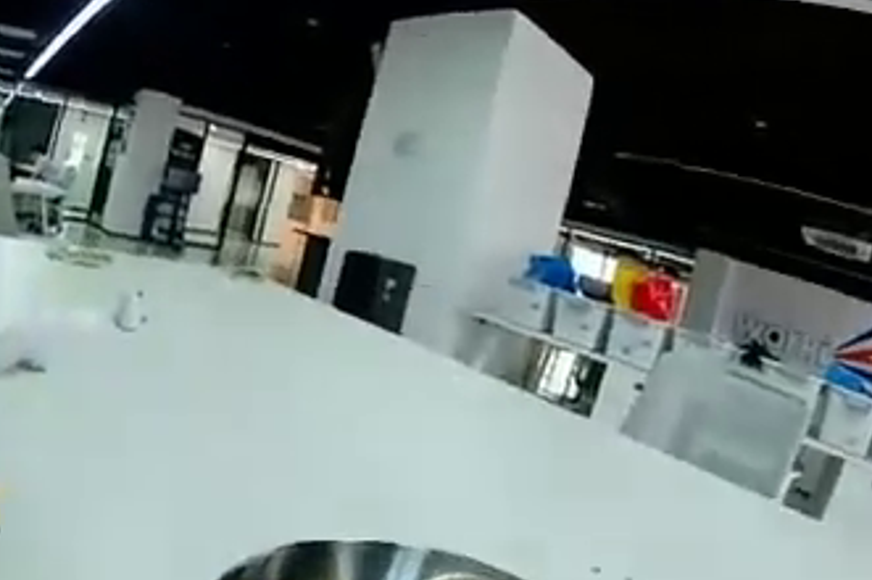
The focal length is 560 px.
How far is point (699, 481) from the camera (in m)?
0.837
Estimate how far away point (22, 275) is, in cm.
102.9
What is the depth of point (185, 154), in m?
5.725
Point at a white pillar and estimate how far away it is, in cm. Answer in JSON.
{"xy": [457, 191], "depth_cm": 293.6}
